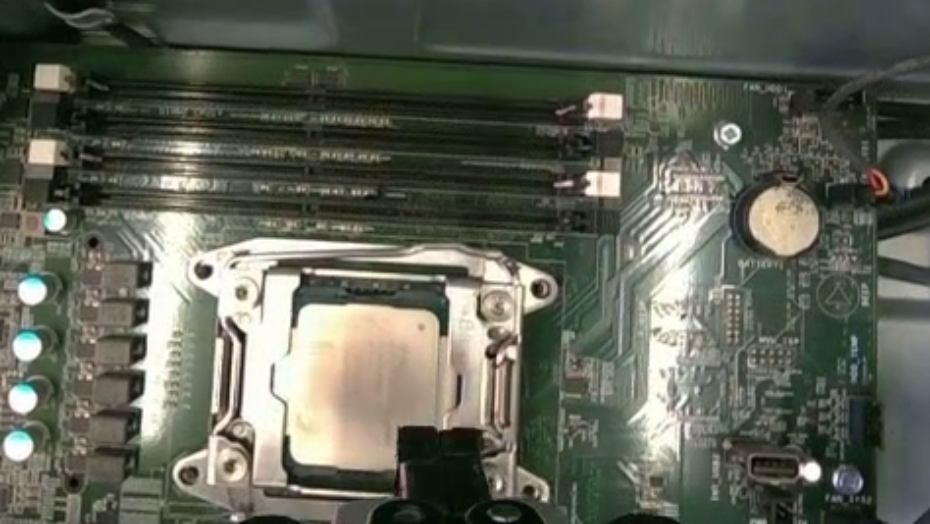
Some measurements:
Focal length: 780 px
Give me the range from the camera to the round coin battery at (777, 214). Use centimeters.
21 cm
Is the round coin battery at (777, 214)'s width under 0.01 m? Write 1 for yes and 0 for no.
0
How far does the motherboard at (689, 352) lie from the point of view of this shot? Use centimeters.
22 cm
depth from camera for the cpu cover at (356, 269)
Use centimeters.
22 cm
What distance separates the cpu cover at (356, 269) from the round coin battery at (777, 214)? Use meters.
0.12 m
